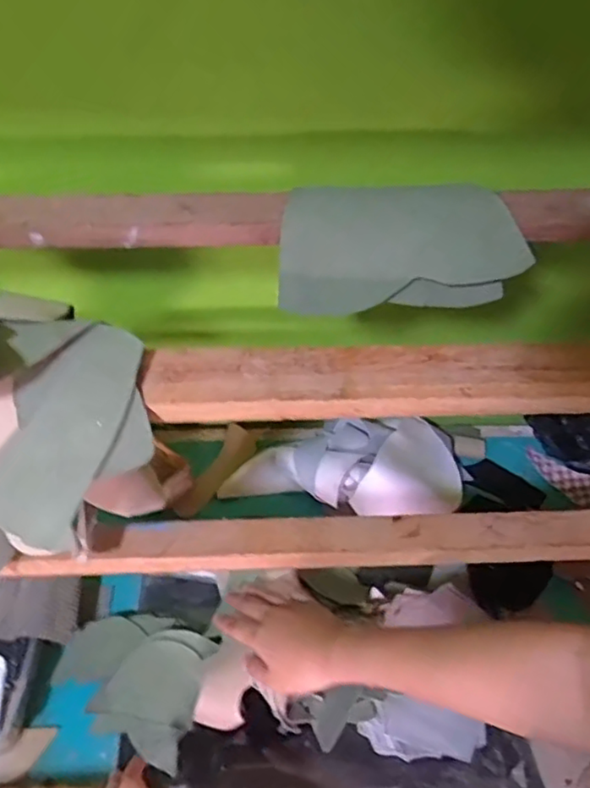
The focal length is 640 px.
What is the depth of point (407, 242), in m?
0.447
